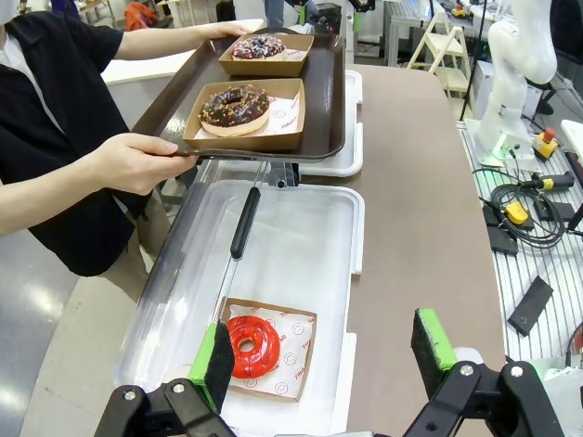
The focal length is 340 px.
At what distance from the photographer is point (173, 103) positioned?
540 mm

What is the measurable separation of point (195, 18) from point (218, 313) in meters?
2.946

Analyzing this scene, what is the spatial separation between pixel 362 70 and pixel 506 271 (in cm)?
72.7

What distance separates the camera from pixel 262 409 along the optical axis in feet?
1.289

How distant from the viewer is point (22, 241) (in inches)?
71.54

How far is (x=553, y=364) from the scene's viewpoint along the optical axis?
49.1 cm

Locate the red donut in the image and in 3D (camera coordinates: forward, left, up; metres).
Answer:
(252, 343), at (0.444, 0.054, -0.174)

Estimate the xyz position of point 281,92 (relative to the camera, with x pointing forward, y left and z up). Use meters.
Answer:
(0.466, 0.014, 0.184)

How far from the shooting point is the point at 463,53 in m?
1.597

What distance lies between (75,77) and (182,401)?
604 mm

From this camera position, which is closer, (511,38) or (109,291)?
(511,38)

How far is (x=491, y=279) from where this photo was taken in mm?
503

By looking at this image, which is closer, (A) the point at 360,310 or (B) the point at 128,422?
(B) the point at 128,422

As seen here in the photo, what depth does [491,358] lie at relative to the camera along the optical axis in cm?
41.8

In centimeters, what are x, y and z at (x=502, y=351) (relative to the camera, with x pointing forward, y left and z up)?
(42.1, -32.8, -20.5)

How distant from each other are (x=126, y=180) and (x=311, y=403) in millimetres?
371

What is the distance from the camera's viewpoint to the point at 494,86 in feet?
2.616

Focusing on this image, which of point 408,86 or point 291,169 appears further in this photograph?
point 408,86
